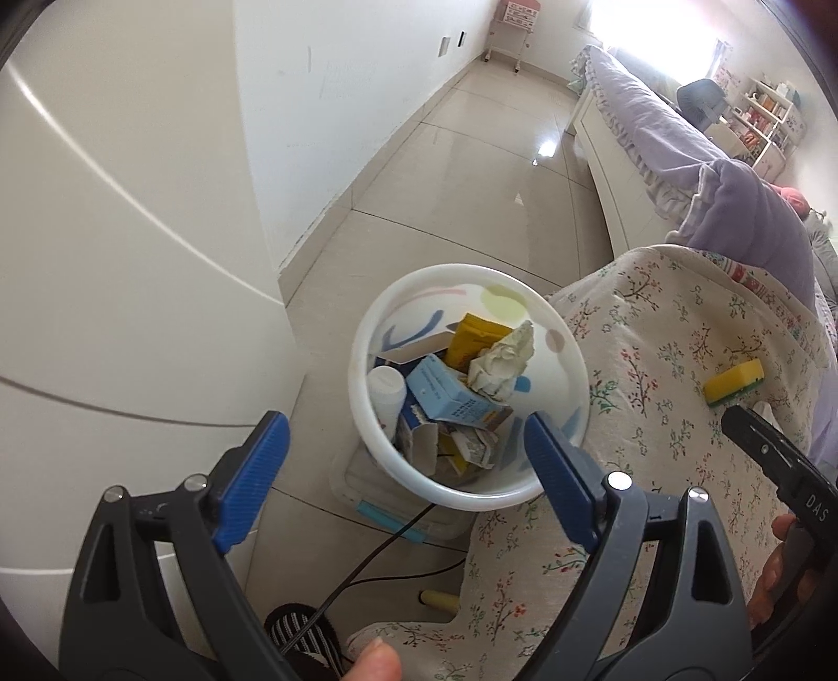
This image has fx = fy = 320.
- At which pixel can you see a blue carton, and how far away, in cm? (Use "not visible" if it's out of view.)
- (445, 393), 25.0 centimeters
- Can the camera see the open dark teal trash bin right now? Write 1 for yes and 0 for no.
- 0
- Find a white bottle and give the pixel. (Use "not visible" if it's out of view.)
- (385, 387)
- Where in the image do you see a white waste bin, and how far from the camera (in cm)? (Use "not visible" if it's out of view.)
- (397, 472), 17.9 centimeters
